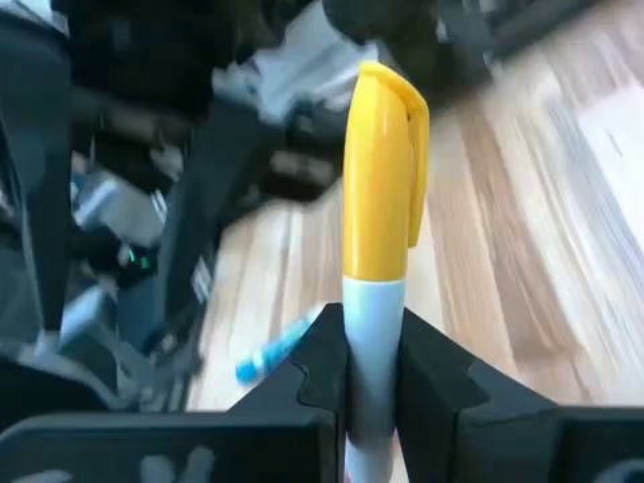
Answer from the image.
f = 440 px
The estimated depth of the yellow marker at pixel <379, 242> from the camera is 77 mm.
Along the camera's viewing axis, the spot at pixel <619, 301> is 251 mm out.
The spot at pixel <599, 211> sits 284 mm from the camera.
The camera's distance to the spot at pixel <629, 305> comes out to 247 mm.
